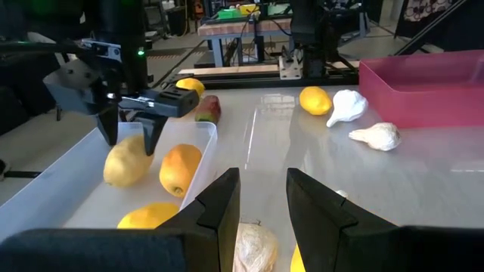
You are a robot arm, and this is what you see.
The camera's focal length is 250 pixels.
**Which way could the garlic bulb at (350, 103) slide in the image and risk hitting the orange fruit at (182, 159), right or left?**
left

**Suppose the garlic bulb at (350, 103) and a cup placed at the exact middle of the image trade positions. Which way does the garlic bulb at (350, 103) travel, right or left?**
left

**If the yellow lemon at (314, 100) rolls and bumps the orange fruit at (182, 159), does the orange fruit at (182, 159) get pushed right or left as the camera sees it?**
left

**Turn the image a quarter turn counterclockwise. Which of the orange fruit at (182, 159) or the garlic bulb at (350, 103) would then be further right?**
the orange fruit

**Advising a photographer using on-camera flash on two matching objects: which risks being underexposed, the orange fruit at (182, 159) or the yellow lemon at (314, 100)?**
the yellow lemon

